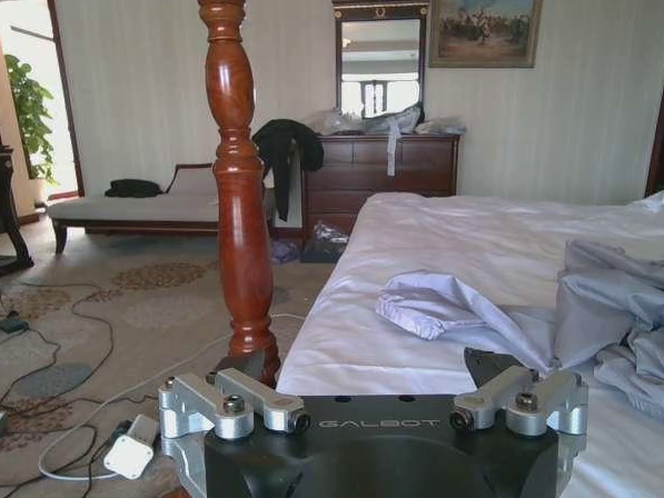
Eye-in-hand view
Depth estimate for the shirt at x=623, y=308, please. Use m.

Around 0.494 m

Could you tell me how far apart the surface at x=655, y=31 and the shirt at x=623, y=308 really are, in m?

Around 3.847 m

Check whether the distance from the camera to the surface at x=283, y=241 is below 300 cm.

No

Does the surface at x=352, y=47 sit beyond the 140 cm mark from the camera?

Yes

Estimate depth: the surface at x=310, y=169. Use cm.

Around 329.3 cm

